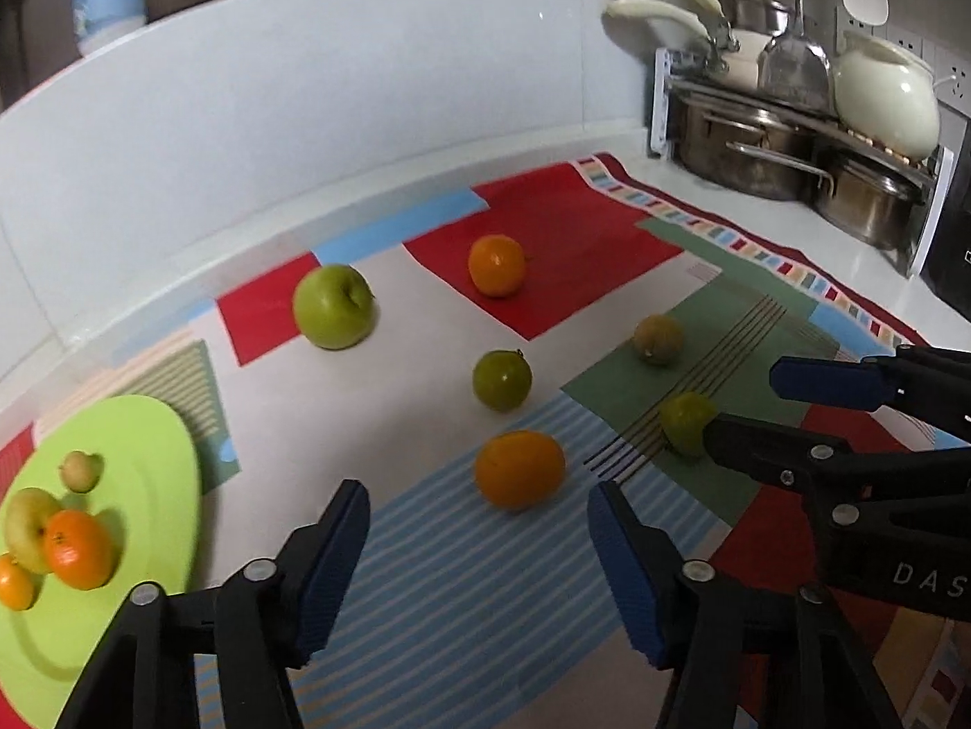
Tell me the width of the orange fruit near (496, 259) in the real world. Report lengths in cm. Approximately 3.5 cm.
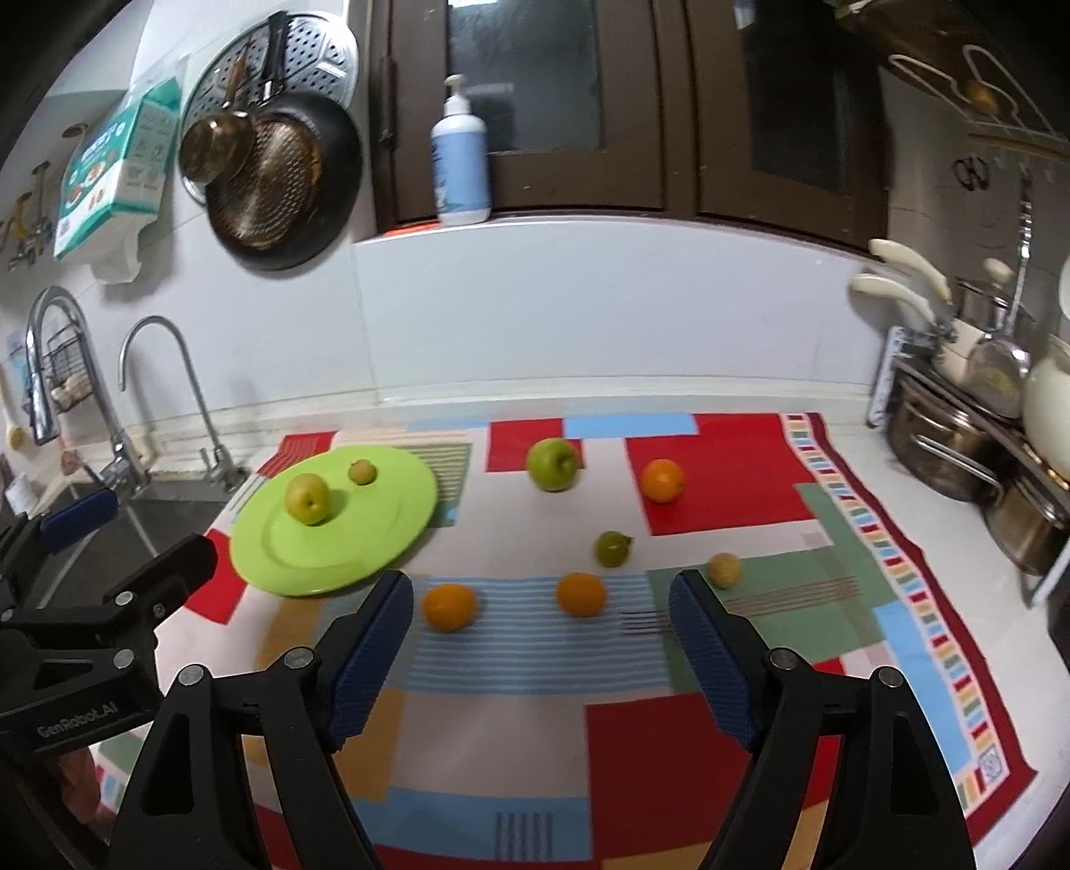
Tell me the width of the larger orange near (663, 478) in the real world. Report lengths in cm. Approximately 4.3 cm.
